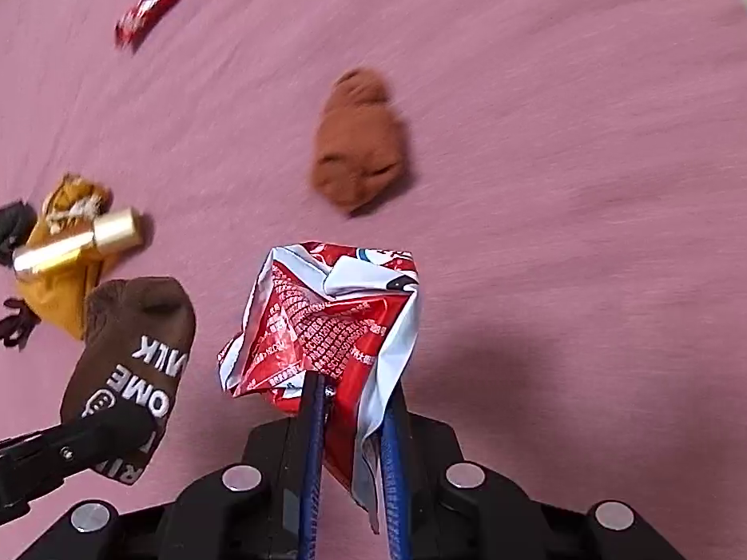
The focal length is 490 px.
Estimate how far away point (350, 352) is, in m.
0.115
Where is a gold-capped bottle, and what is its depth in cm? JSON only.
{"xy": [78, 244], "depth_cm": 35.5}
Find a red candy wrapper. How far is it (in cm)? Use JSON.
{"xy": [158, 3], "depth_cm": 41.6}
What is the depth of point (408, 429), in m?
0.095
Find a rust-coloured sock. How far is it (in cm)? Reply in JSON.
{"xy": [362, 144], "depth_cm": 25.6}
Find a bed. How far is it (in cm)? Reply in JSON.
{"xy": [589, 202], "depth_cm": 22.7}
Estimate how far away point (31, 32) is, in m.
0.638
